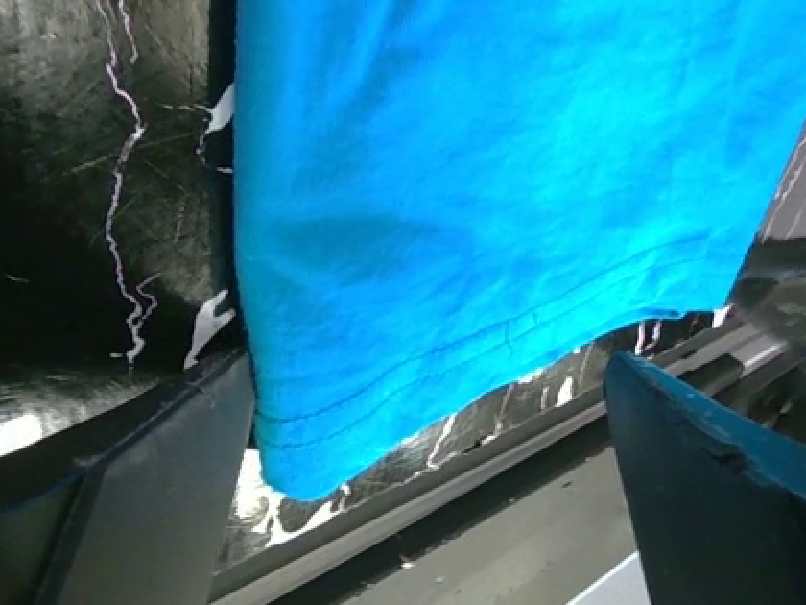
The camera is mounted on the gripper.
Operator: Left or right: which way must the jaws travel to line up with the blue fabric near column 542, row 33? Answer in a sentence.
Robot: That's right.
Operator: Would the hand remain short of the blue fabric near column 542, row 33 following a 37 mm forward move along its axis?
Robot: Yes
